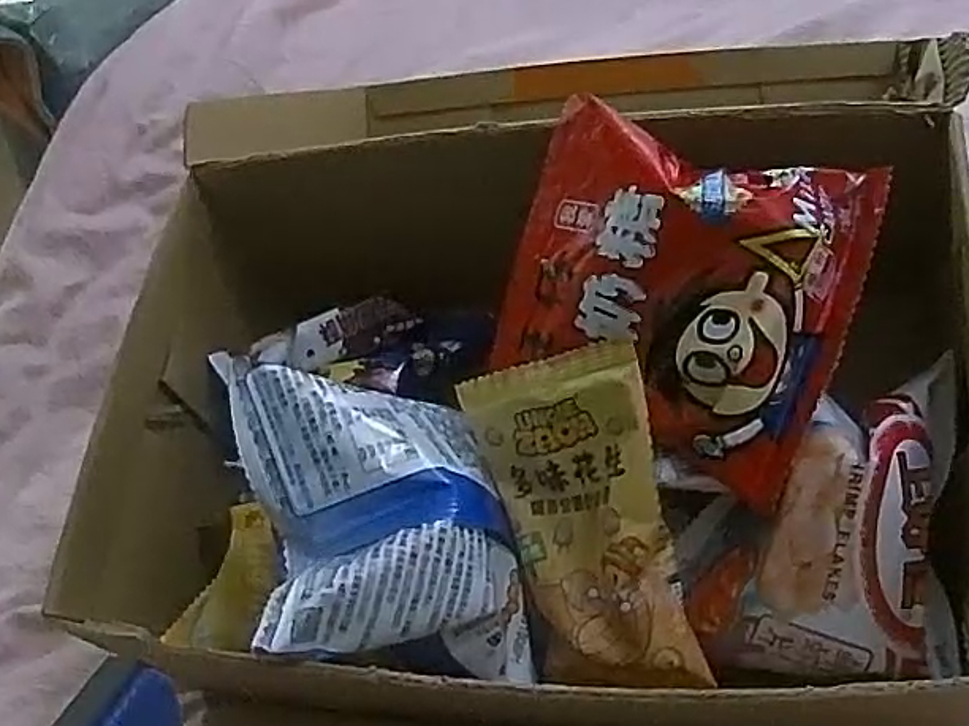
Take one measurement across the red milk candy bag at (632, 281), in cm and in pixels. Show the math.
Real size: about 10.3 cm
Opposite edges: (519, 247), (841, 344)
Size in pixels = sqrt((841 - 519)^2 + (344 - 247)^2) = 336 px
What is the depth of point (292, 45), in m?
0.681
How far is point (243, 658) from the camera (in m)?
0.241
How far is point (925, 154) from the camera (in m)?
0.295
